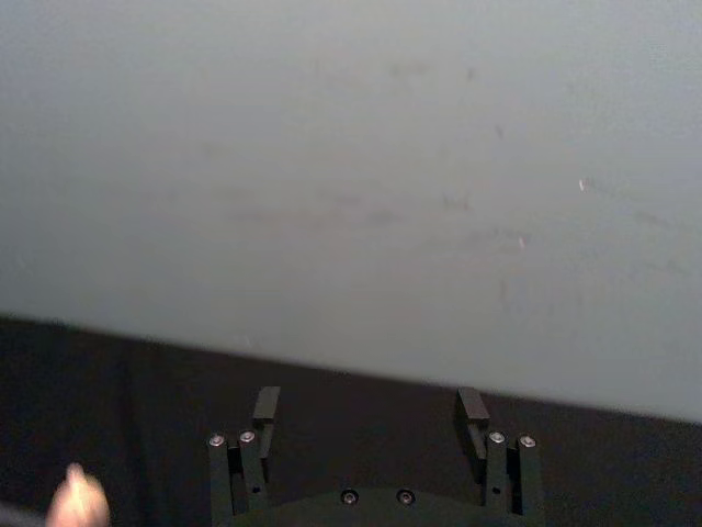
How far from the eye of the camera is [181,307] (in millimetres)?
473

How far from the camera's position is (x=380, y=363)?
441mm

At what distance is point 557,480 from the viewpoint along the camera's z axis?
32.9cm

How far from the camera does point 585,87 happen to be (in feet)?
0.992

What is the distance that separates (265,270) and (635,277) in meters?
0.326

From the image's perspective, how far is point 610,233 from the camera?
1.114 feet

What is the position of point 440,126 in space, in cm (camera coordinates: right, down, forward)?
(7.1, -10.7, 33.6)

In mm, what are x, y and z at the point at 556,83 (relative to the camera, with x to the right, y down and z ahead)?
(148, -128, 306)

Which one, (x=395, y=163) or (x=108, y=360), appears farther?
(x=108, y=360)

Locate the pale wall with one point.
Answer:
(351, 165)

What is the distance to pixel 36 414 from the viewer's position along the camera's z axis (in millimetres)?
385

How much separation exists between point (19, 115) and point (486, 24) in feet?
1.445

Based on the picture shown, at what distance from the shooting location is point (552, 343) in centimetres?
39.0

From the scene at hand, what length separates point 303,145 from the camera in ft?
1.205

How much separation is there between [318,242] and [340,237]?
0.022 meters

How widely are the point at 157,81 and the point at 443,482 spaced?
40.7 cm

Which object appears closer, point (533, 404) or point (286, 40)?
point (286, 40)

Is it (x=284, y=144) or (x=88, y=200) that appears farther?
(x=88, y=200)
